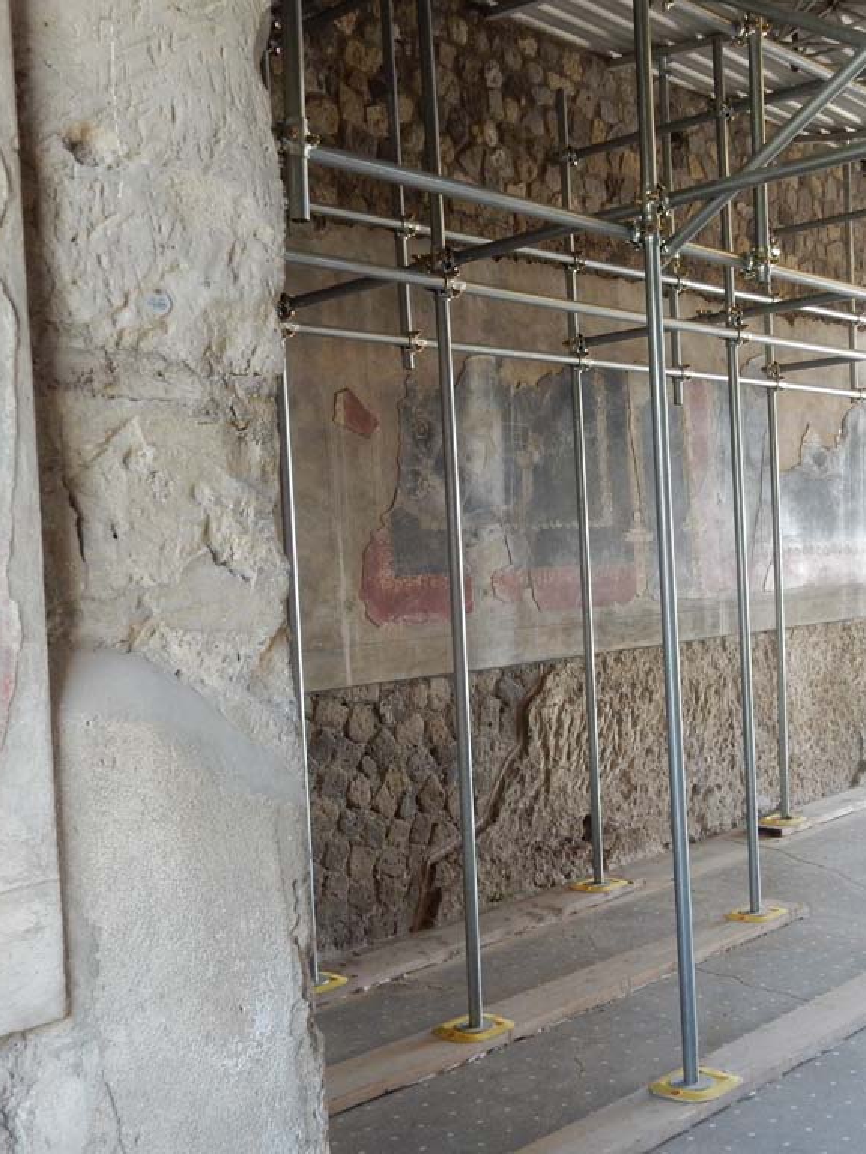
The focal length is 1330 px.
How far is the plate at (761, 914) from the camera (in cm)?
592.3
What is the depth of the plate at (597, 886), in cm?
692.1
